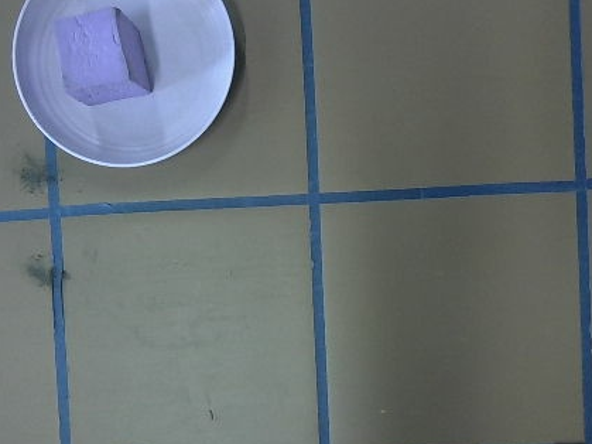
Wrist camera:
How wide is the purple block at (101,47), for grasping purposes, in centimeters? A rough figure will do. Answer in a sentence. Side to side, the width of the purple block at (101,47) is about 7 cm.
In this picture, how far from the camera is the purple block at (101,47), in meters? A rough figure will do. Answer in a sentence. The purple block at (101,47) appears at a camera distance of 0.54 m.
